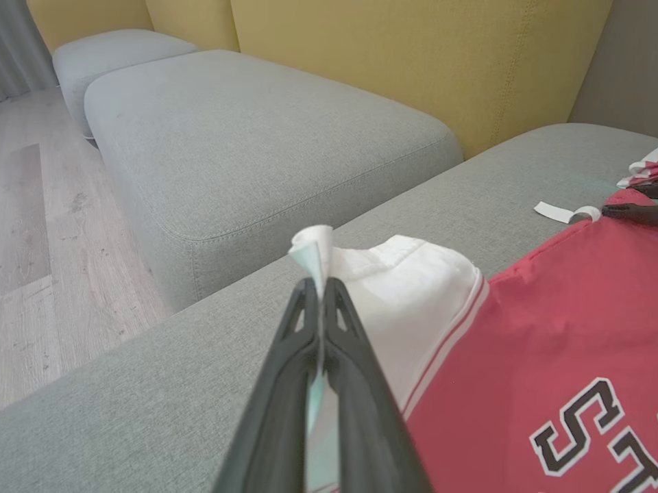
From the camera's viewpoint, the farther of the spot at (371, 226) and the yellow backrest at pixel (428, 55) is the yellow backrest at pixel (428, 55).
The range from the camera to the spot at (68, 335) is 713 mm.
From the lens, the spot at (121, 115) is about 747 mm away.
In the comparison between the spot at (330, 46) and the spot at (312, 121), the closer to the camera is the spot at (312, 121).
In this photo, of the spot at (269, 98) and the spot at (496, 172), the more distant one is the spot at (269, 98).
The real-world distance between the spot at (121, 115) and the yellow backrest at pixel (428, 55) is approximately 673 mm.
